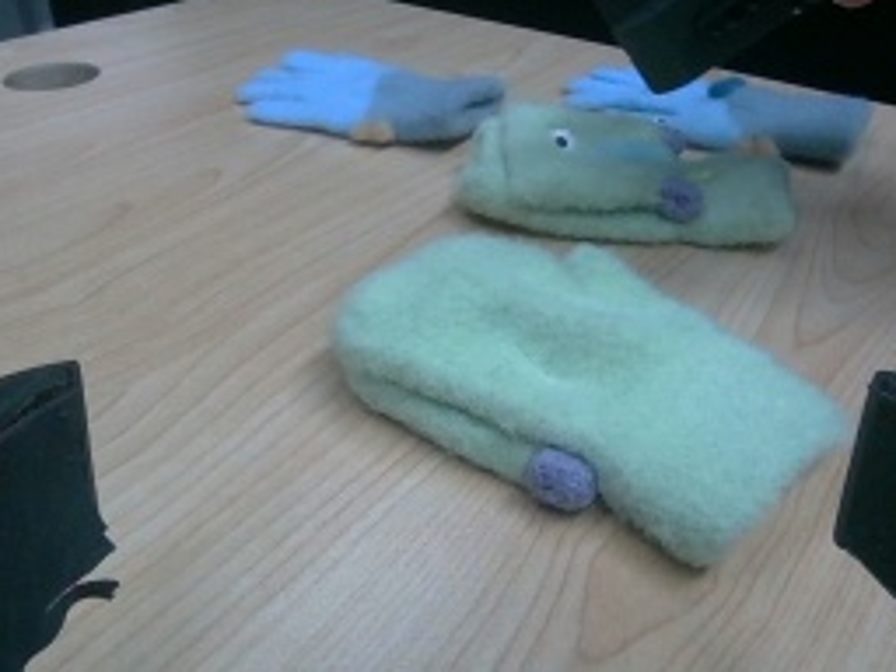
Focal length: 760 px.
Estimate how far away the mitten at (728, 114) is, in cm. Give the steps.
True span ~ 12.9 cm
Edge pixels: (567, 93), (862, 132)
Apparent span = sqrt((862 - 567)**2 + (132 - 93)**2) = 298 px
Depth = focal length * true span / apparent span = 760 * 12.9 / 298 = 32.9 cm
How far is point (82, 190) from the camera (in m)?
0.297
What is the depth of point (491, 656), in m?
0.140
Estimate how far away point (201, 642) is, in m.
0.142
